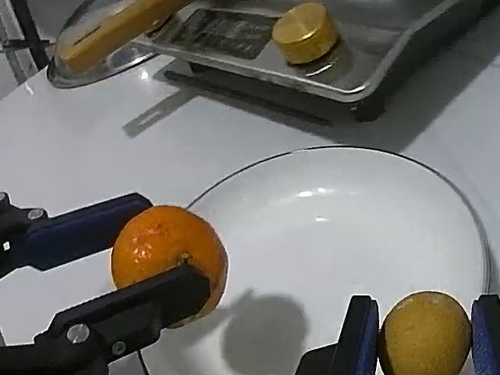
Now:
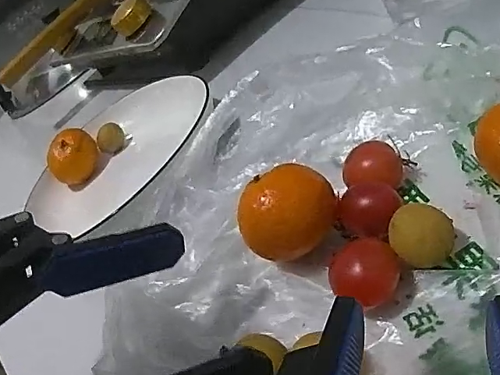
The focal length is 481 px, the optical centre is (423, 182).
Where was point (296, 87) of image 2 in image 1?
out of view
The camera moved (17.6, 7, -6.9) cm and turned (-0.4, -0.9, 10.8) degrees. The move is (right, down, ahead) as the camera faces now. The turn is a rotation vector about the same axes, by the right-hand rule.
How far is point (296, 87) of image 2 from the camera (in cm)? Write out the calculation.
In image 1: out of view, so can't triangulate
Estimated depth ≈ 24.2 cm
